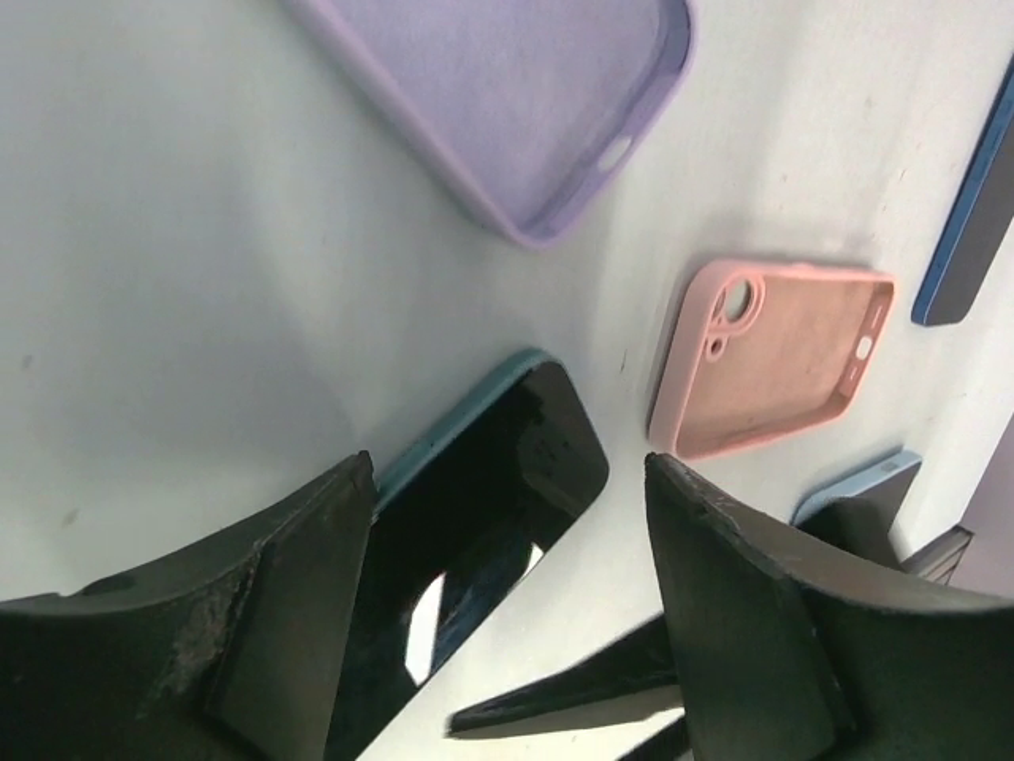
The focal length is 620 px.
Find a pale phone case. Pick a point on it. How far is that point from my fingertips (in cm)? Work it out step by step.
Where the fingertips would meet: at (504, 457), depth: about 14.9 cm
Pale phone case: at (772, 347), depth: about 25.5 cm
Forward = object depth - fingertip depth = 25.5 - 14.9 = 10.6 cm
Right of the fingertips: about 10.9 cm
Down from the fingertips: about -3.2 cm
Distance = sqrt(forward^2 + right^2 + down^2) = sqrt(10.6^2 + 10.9^2 + (-3.2)^2) = 15.5 cm
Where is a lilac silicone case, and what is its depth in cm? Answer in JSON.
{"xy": [526, 99], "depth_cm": 14.0}
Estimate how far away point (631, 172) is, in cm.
17.2
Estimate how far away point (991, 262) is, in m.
0.37
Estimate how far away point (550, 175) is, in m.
0.15
